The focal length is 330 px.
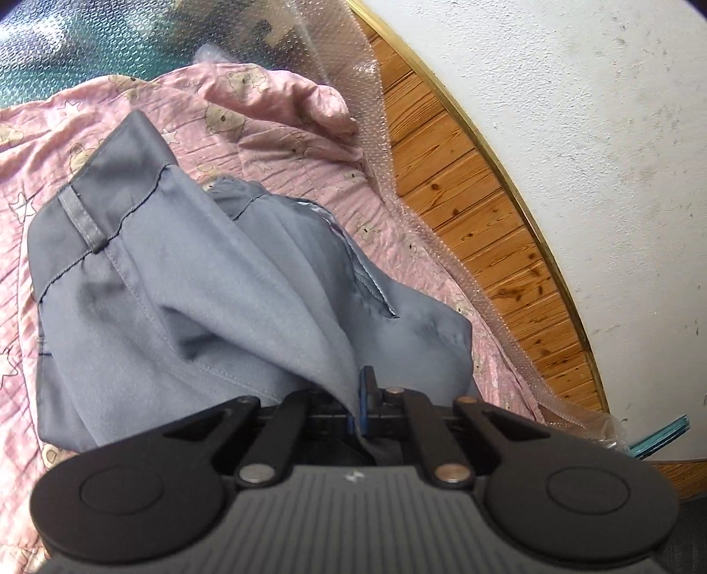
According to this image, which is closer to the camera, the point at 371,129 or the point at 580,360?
the point at 371,129

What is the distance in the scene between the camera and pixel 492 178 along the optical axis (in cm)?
53.9

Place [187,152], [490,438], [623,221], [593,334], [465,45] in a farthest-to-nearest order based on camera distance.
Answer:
1. [593,334]
2. [623,221]
3. [465,45]
4. [187,152]
5. [490,438]

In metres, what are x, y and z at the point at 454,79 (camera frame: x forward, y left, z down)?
(0.458, -0.169, -0.382)

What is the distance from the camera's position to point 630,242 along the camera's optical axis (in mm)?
516

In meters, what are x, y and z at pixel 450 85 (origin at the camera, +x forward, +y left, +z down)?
(0.466, -0.162, -0.372)

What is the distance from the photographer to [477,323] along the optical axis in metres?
0.683

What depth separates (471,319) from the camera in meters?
0.667

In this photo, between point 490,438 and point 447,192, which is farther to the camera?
point 447,192

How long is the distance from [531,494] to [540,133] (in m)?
0.614

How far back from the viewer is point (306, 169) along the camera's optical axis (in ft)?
1.491

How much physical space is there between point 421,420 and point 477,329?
0.642 meters

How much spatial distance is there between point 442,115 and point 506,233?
25.9cm

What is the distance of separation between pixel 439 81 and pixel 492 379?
592 millimetres

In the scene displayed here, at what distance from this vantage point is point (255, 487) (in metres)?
0.056

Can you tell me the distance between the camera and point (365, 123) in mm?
501

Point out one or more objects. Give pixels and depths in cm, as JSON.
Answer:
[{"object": "pink teddy-bear quilt", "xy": [287, 146], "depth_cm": 42.1}, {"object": "wooden board", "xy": [477, 212], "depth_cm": 58.8}, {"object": "white wall", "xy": [575, 133], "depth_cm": 44.3}]

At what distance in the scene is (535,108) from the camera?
444mm
